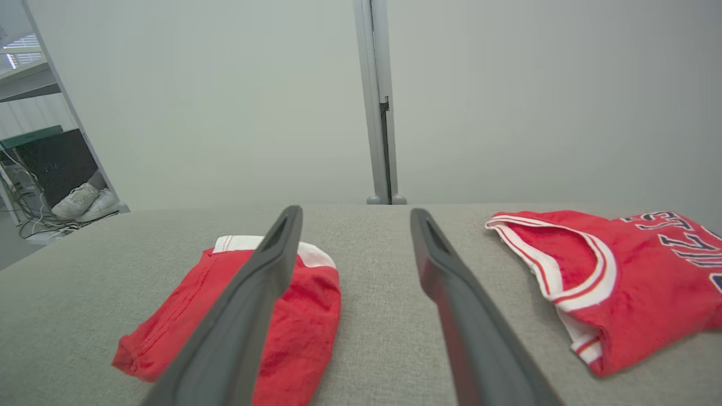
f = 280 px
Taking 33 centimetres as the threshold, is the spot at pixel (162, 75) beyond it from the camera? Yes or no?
yes

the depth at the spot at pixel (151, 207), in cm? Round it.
Roughly 99 centimetres.

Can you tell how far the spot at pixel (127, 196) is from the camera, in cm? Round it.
The depth is 100 centimetres.

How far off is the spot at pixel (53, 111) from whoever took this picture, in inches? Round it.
Close to 64 inches.

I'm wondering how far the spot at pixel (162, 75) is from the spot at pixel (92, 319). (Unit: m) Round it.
The distance is about 0.71 metres.

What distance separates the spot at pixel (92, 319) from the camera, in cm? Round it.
It's 28 centimetres away.

